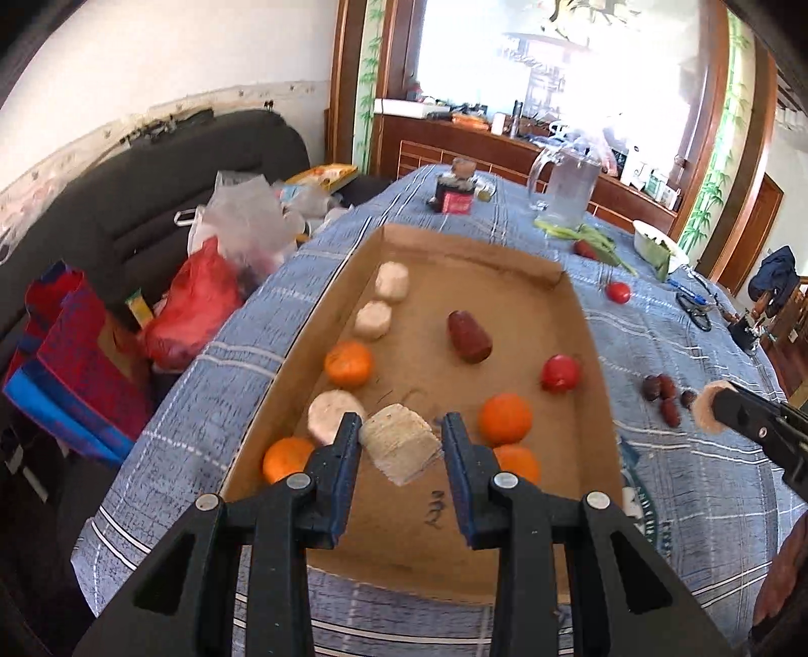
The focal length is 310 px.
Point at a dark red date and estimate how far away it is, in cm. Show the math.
Position in the image: (470, 337)
Opposite edges: (448, 316), (485, 360)
Size in pixels = sqrt((485 - 448)^2 + (360 - 316)^2) = 57 px
Real size ≈ 4.3 cm
Depth = focal length * real size / size in pixels = 310 * 4.3 / 57 = 23.4 cm
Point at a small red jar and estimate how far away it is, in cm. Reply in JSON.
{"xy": [455, 195], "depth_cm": 39.5}
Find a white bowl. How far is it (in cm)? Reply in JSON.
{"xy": [642, 242], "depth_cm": 44.6}
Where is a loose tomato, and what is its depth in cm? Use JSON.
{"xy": [617, 292], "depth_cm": 32.2}
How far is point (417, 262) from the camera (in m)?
0.31
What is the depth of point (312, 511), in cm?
7.0
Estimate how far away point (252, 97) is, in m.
0.88
